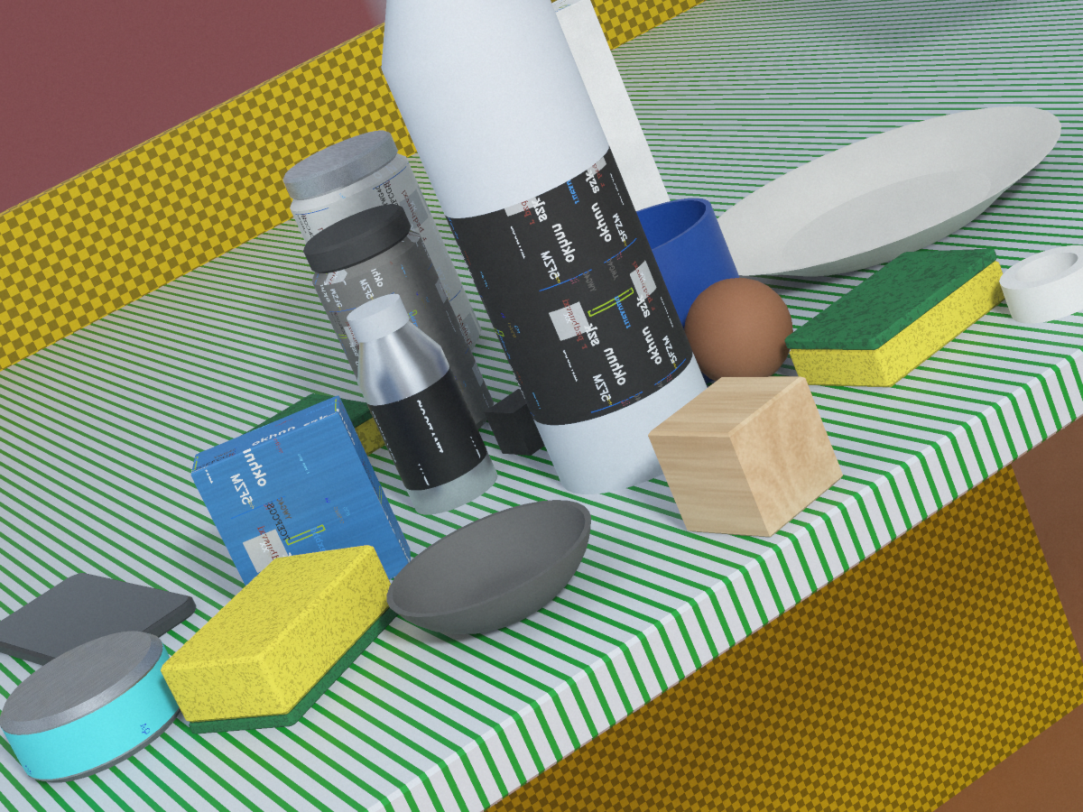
depth from camera for the box at <298, 492>
Tell me briefly.
1100 mm or so.
How far is the plate at <886, 193> away from pixel <525, 228>? Tell me briefly.
Around 381 mm.
Report the depth difference of the plate at <886, 193> with respect to the can at <90, 707>. Answer in a sentence.
It's 339 mm deeper.
What's the straight distance from the box at <298, 492> over to the ball at <738, 329>? Answer in a sentence.
I'd say 238 mm.
What's the z-distance of pixel <666, 187> from the camera? Answer in a sentence.
The depth is 1606 mm.
Pick the nearer of pixel <112, 424> and the ball at <738, 329>. Answer in a sentence.
That's the ball at <738, 329>.
How far away does pixel <884, 269> sit from the point where this was shot? Tell me briefly.
1167 mm or so.
